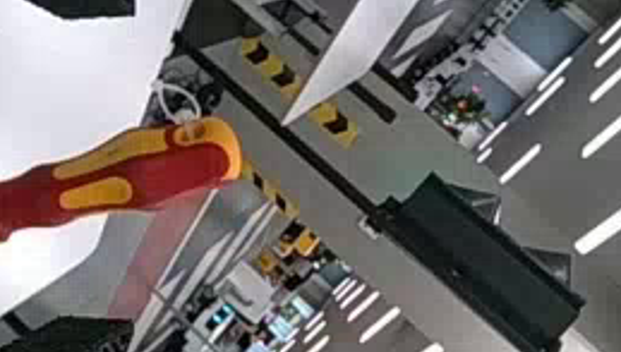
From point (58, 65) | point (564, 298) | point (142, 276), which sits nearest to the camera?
point (58, 65)

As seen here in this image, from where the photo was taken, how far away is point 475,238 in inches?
72.46

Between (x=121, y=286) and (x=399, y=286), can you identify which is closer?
(x=399, y=286)

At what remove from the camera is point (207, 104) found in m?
2.85

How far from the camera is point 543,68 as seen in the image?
12.68 metres

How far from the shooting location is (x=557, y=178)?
6.51m

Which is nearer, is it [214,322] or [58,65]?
[58,65]

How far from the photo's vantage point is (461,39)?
41.209 ft

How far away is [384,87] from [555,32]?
36.860 feet

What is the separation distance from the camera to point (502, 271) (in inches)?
72.03

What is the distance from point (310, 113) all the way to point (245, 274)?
8022 mm

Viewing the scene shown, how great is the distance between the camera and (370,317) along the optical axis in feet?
31.74

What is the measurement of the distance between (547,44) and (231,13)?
39.607ft

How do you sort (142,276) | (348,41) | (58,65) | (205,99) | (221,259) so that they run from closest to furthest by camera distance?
1. (58,65)
2. (348,41)
3. (205,99)
4. (142,276)
5. (221,259)

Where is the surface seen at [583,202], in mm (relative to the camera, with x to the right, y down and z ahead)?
(2733, 264, 5078)

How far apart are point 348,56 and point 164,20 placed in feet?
3.02

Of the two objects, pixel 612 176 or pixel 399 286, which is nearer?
pixel 399 286

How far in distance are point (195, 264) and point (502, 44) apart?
9.77 metres

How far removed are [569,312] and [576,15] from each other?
12519 millimetres

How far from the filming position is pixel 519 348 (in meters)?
1.78

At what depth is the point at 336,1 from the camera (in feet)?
11.49

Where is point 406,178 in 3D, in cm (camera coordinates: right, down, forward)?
(51.7, 1.2, 277.3)

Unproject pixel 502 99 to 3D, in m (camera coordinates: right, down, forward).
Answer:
(4.942, -1.975, 13.140)
